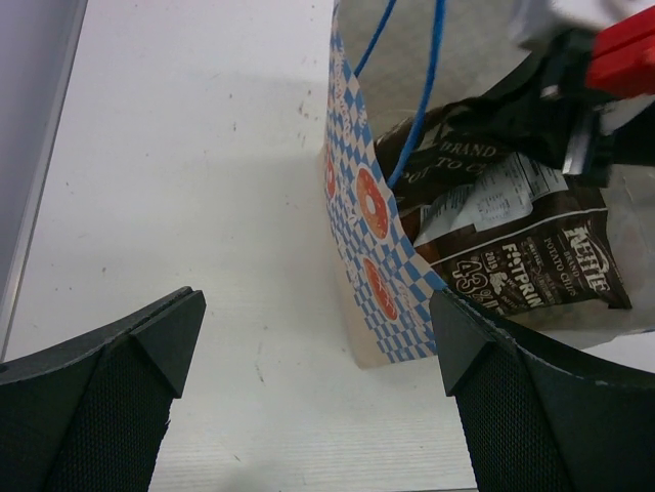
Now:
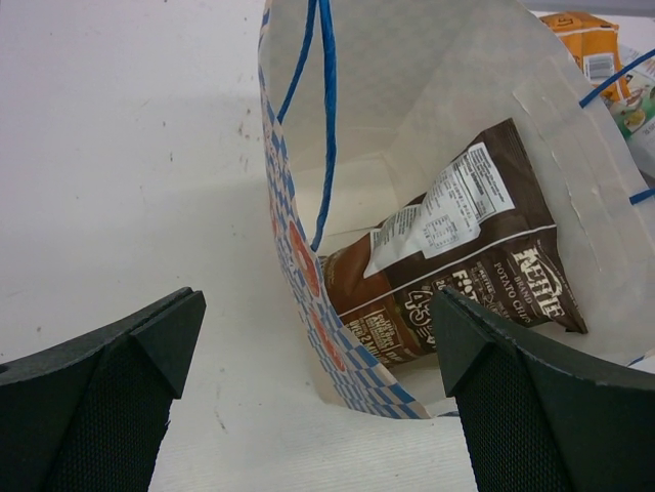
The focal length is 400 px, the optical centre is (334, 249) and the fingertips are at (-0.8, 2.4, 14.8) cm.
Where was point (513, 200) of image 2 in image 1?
[567, 182]
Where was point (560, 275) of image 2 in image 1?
[608, 253]
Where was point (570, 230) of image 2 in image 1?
[621, 213]
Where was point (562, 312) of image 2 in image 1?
[608, 287]
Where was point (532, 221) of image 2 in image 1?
[584, 203]
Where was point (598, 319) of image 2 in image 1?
[643, 295]
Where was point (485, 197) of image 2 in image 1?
[540, 178]
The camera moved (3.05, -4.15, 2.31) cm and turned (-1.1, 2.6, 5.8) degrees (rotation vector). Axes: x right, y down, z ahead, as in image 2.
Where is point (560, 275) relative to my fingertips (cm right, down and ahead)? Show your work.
In image 1: (608, 253)
Lens distortion: small
Corrected for the turn = (608, 253) rotated by (1.1, -2.6, -5.8) degrees = (581, 219)
Disparity in y = 219 - 275 = -56 px
Pixels from centre = 219 - 249 = -30 px
Depth = (focal length * move down - pixels from centre * move ahead) / disparity = (400 * (-4.15) - (-30) * 2.31) / (-56) = (-1660 - (-69.3)) / (-56) = -1590.7 / (-56) = 28.4 cm
Right of the camera ≈ 16.2 cm
Down from the camera ≈ 1.9 cm
Offset = (right, down, depth) - fingertips = (16.2, 1.9, 28.4) - (-0.8, 2.4, 14.8) = (17.0, -0.5, 13.6) cm
Between the fingers? no
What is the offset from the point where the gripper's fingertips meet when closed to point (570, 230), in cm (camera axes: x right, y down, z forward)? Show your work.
In image 1: (621, 213)
Lens distortion: small
Corrected for the turn = (621, 213) rotated by (1.1, -2.6, -5.8) degrees = (590, 179)
Disparity in y = 179 - 230 = -51 px
Pixels from centre = 179 - 249 = -70 px
Depth = (focal length * move down - pixels from centre * move ahead) / disparity = (400 * (-4.15) - (-70) * 2.31) / (-51) = (-1660 - (-161.7)) / (-51) = -1498.3 / (-51) = 29.4 cm
Right of the camera ≈ 17.6 cm
Down from the camera ≈ -1.4 cm
Offset = (right, down, depth) - fingertips = (17.6, -1.4, 29.4) - (-0.8, 2.4, 14.8) = (18.4, -3.8, 14.6) cm
Between the fingers? no
